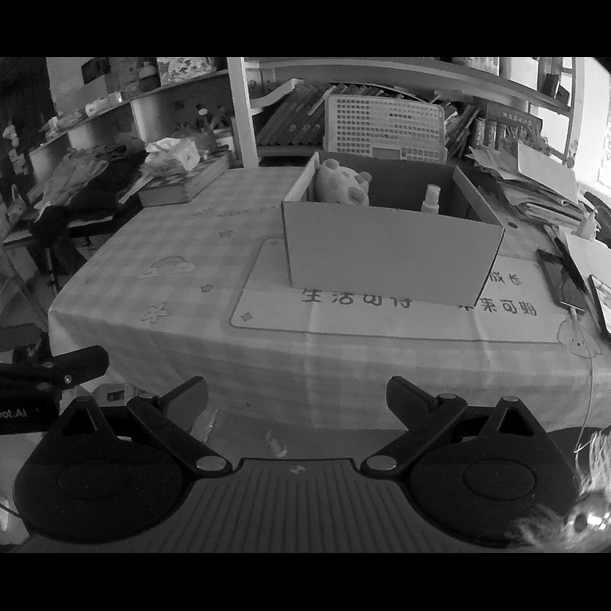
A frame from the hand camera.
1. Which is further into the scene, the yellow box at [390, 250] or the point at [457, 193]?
point at [457, 193]
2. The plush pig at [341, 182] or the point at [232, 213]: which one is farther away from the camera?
point at [232, 213]
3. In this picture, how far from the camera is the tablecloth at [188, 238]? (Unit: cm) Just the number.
47.7
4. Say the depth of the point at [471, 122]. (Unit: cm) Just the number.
59.6
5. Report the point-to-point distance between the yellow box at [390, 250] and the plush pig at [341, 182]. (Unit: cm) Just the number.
15.4
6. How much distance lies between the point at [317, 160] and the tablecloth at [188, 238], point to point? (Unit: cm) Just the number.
26.0
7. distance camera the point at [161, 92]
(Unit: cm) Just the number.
76.8
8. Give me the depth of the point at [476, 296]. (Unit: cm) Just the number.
31.2
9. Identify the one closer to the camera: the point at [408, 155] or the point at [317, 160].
point at [317, 160]
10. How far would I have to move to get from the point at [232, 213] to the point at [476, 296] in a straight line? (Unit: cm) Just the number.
45.0
